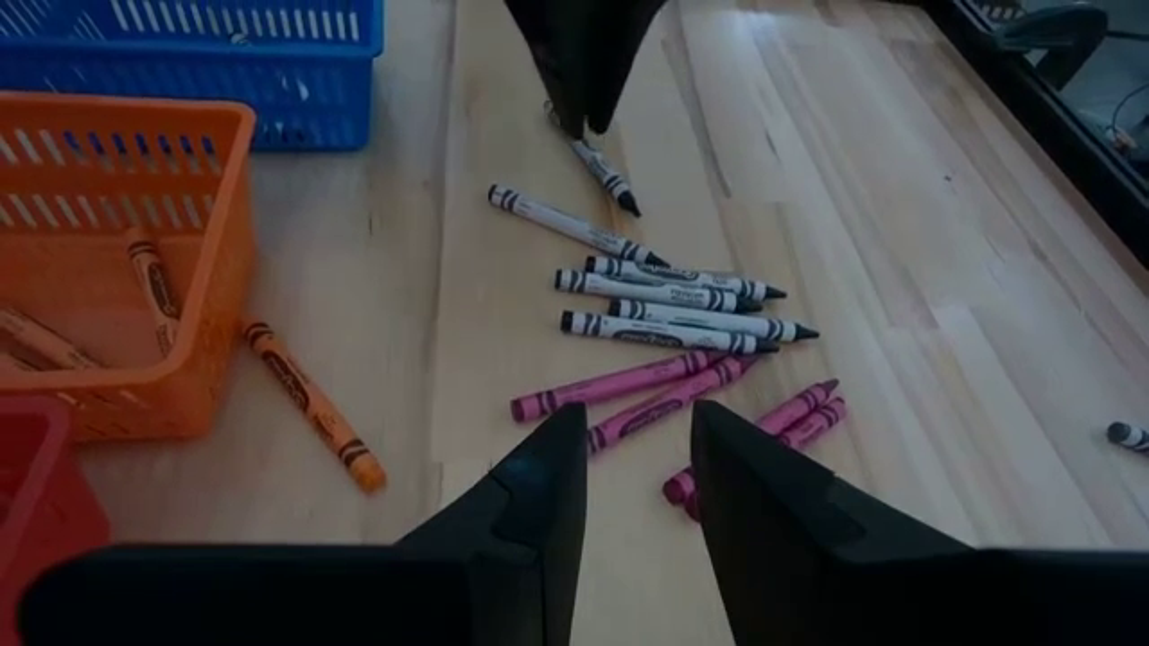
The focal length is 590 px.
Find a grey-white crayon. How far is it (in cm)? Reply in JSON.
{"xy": [584, 323], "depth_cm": 23.6}
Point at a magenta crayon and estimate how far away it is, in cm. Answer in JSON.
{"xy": [616, 384], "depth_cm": 22.0}
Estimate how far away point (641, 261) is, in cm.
26.5
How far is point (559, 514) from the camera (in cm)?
6.8
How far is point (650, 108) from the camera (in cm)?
34.4
